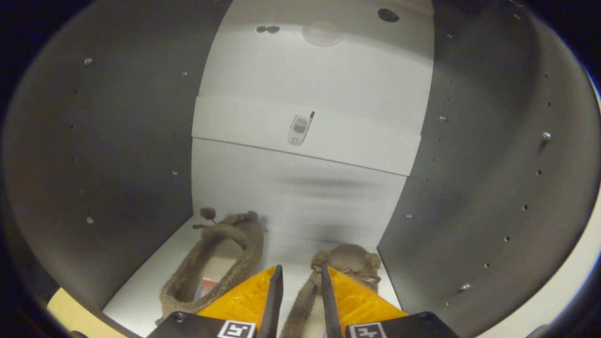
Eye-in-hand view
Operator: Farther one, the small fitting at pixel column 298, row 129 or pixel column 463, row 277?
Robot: the small fitting at pixel column 298, row 129
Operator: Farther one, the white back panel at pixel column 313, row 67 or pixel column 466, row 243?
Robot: the white back panel at pixel column 313, row 67
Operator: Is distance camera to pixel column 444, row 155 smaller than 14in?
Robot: yes
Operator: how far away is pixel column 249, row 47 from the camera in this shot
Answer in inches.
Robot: 10.4in
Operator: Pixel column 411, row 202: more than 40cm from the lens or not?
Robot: no
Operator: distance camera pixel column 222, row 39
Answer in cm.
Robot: 26.0cm
